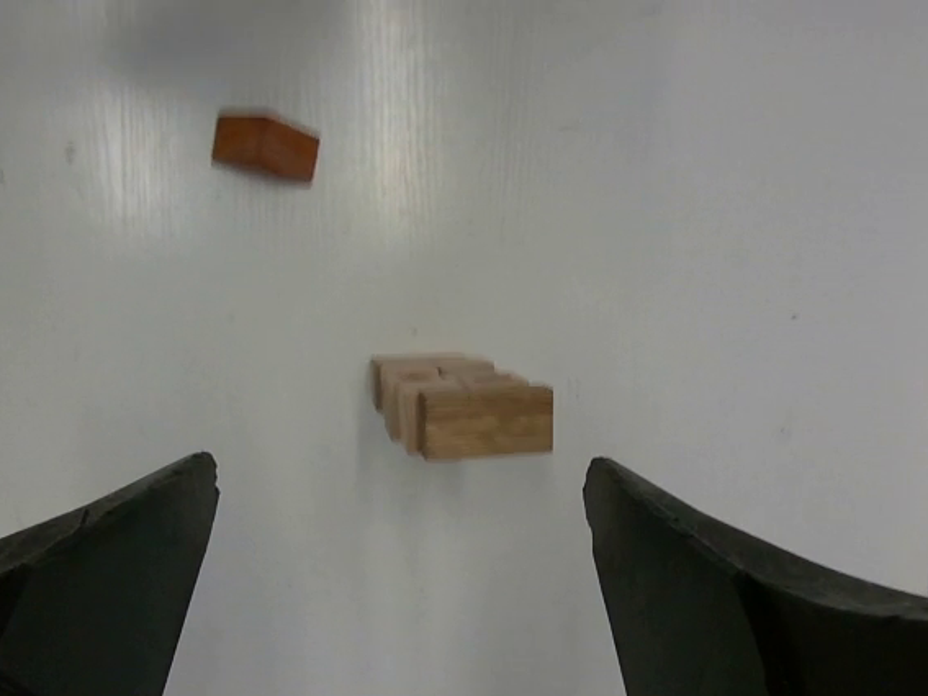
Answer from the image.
Cutting a strip off one side of this photo to lose the reddish-brown block located at (269, 146) but keep the darker brown wooden cuboid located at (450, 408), which side should I cut, left or right?
Options: right | left
Answer: left
On the horizontal interval spanning the centers of the darker brown wooden cuboid and the reddish-brown block located at (269, 146), which end, right or left, is the darker brown wooden cuboid at?
Options: right | left
Answer: right
